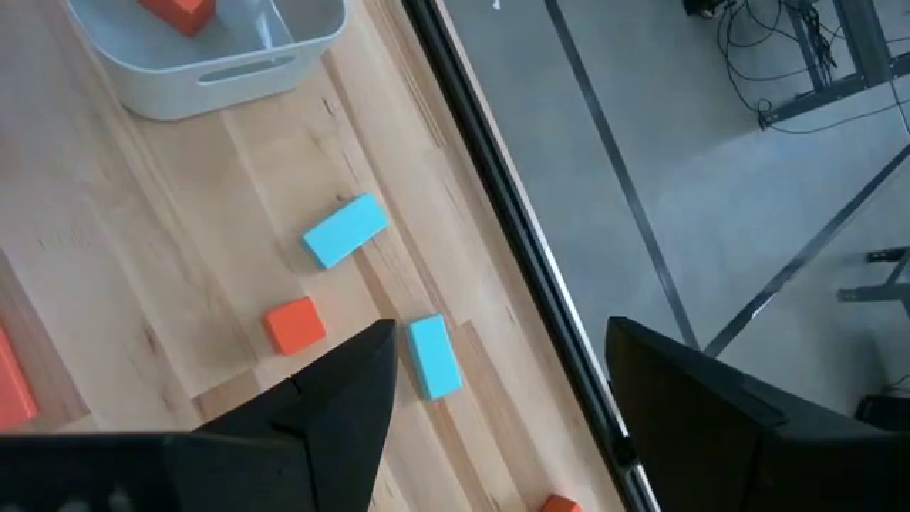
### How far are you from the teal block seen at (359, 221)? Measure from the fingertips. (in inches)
10.1 in

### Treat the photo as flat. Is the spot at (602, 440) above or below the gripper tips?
below

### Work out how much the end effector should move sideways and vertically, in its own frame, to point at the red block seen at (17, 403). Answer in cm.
left: 23.9 cm, down: 9.6 cm

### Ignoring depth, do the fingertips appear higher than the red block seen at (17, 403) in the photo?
yes

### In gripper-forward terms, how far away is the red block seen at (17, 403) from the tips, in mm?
95 mm

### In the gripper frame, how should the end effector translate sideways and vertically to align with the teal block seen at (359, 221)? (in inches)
left: 3.5 in, down: 1.6 in

